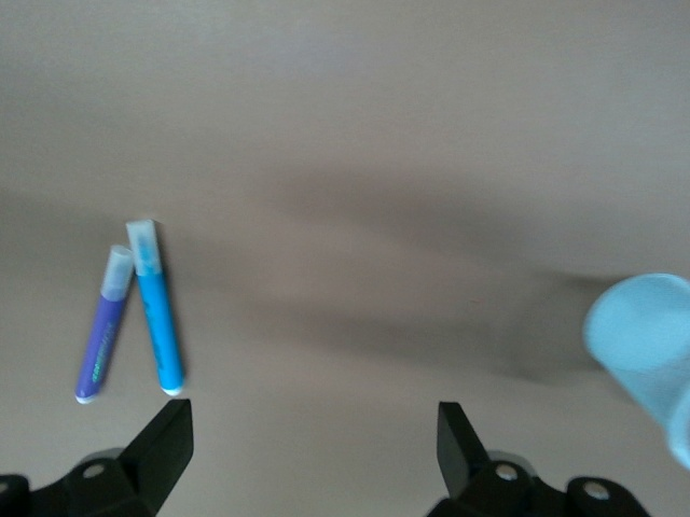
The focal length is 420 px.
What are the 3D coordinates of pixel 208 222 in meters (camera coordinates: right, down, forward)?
(-0.089, -0.024, 0.266)

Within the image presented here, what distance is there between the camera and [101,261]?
0.275 m

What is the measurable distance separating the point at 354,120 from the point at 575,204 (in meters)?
0.150

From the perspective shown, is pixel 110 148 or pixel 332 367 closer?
pixel 110 148

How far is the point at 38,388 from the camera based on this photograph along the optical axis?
1.026 ft

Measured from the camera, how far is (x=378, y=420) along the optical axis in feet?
1.075

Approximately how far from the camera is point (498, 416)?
0.328 m

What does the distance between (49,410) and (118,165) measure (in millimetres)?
209

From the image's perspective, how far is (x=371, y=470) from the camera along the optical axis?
0.347 m

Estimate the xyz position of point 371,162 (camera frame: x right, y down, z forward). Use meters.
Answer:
(0.014, -0.059, 0.253)

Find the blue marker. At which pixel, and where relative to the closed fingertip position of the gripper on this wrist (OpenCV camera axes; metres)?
[154, 306], offset (-0.118, -0.029, 0.113)

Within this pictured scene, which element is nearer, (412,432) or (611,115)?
(611,115)

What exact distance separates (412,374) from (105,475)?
0.237 metres

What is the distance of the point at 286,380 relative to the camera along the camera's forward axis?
1.026 feet

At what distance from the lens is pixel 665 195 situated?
10.32 inches

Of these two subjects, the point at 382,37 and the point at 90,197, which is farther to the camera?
the point at 90,197

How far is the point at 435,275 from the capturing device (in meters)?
0.282

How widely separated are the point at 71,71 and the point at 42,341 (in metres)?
0.189
